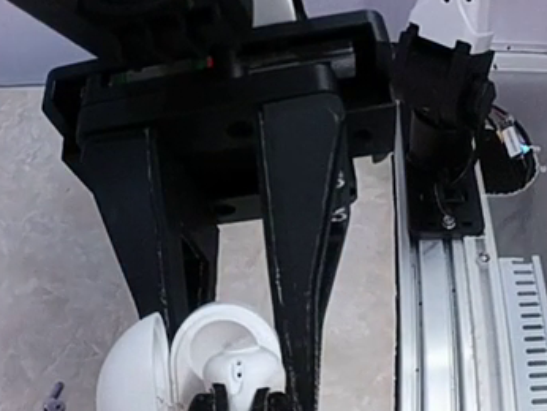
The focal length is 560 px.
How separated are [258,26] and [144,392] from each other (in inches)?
3.87

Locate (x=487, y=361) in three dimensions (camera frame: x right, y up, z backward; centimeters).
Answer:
(16.7, -12.4, -40.5)

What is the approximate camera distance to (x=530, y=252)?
46.6 cm

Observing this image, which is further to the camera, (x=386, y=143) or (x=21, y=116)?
(x=21, y=116)

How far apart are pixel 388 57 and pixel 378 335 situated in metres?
0.322

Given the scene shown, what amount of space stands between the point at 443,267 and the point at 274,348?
37.9 cm

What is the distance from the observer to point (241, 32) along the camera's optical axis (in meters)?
0.112

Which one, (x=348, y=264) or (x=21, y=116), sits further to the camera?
(x=21, y=116)

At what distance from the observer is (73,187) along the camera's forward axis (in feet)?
1.880

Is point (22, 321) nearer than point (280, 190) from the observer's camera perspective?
No

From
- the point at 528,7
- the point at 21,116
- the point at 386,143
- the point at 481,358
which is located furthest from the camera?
the point at 21,116

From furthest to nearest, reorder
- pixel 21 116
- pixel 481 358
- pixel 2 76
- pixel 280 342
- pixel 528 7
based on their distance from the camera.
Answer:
pixel 2 76 > pixel 21 116 > pixel 528 7 > pixel 481 358 > pixel 280 342

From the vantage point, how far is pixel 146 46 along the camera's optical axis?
10.7 centimetres

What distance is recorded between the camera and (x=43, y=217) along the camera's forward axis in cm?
54.5

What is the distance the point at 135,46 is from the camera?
0.348ft

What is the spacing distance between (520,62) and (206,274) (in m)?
0.621

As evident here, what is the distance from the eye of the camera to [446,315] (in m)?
0.438

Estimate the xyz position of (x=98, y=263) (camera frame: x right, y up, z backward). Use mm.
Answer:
(-161, -56, -501)

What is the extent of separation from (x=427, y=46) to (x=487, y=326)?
0.761 feet

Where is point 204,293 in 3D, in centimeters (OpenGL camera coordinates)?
(-1.9, -2.5, -15.8)

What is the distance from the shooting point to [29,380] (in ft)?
1.387

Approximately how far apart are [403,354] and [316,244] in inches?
12.81

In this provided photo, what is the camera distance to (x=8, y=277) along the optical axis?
49.6 cm
